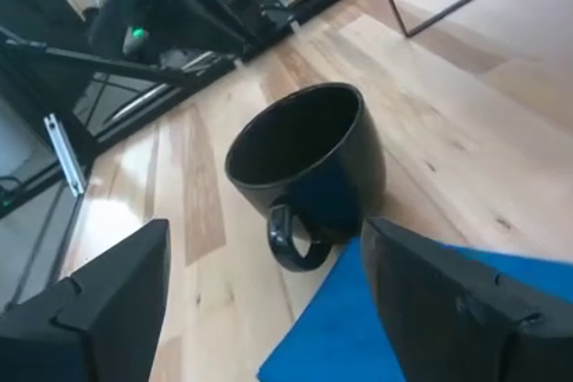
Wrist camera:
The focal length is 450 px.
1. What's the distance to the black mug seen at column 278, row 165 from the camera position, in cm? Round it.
38
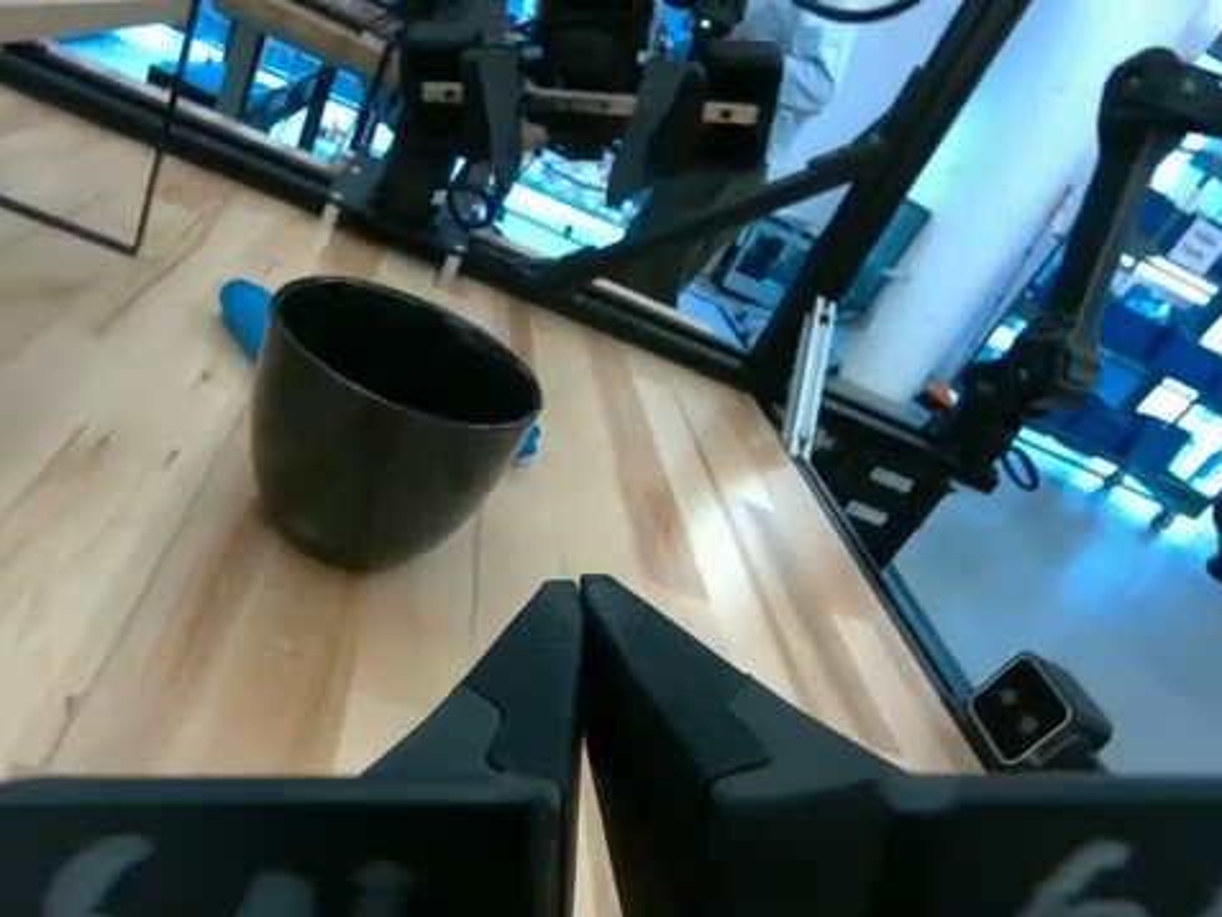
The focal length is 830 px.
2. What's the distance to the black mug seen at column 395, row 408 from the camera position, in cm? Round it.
28
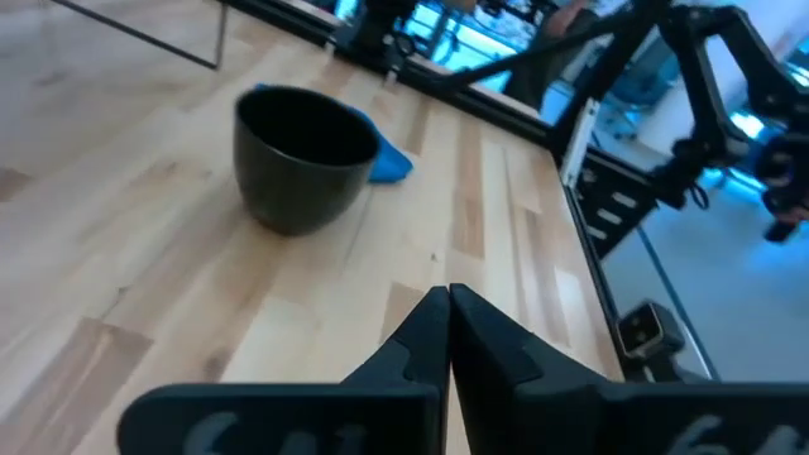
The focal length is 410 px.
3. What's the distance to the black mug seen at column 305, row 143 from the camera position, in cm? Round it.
36
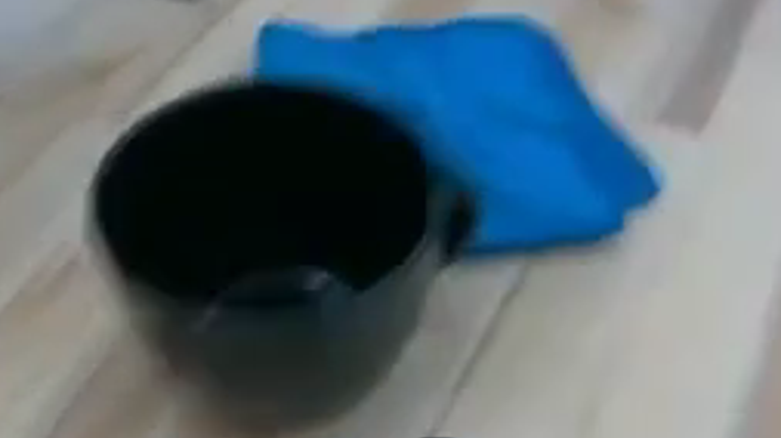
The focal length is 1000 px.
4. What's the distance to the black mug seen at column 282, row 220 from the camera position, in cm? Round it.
37
